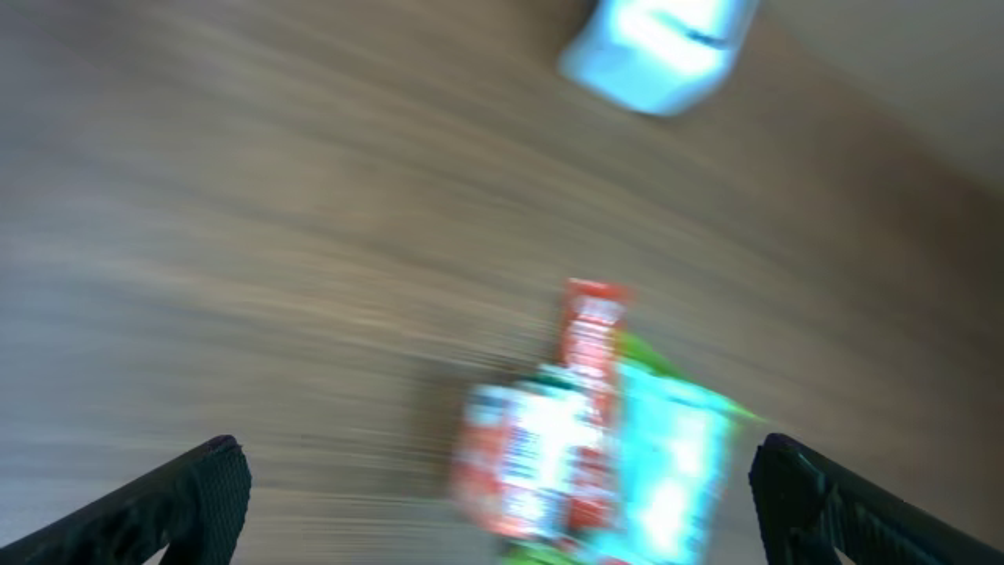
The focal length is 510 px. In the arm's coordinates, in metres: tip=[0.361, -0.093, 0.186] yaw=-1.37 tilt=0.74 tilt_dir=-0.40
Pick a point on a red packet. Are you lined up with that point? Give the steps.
Red packet: pixel (593, 303)
Going straight down, the gripper lands at: (331, 388)
Error right in the picture ≈ 0.171 m
Error up in the picture ≈ 0.055 m
Picture right, in the arm's axes = (cos(yaw), sin(yaw)) = (cos(-1.37), sin(-1.37)) = (0.199, -0.980)
Picture up, in the arm's axes = (-sin(yaw), cos(yaw)) = (0.980, 0.199)
Move = error right × picture right + error up × picture up = 0.171 × (0.199, -0.980) + 0.055 × (0.980, 0.199) = (0.088, -0.157) m
New position = tip + move = (0.361, -0.093) + (0.088, -0.157) = (0.449, -0.250) m
Distance to move = √(0.088² + (-0.157)²) = 0.180 m
Lined up (within 0.02 m)? 0.180 ≥ 0.02, so no
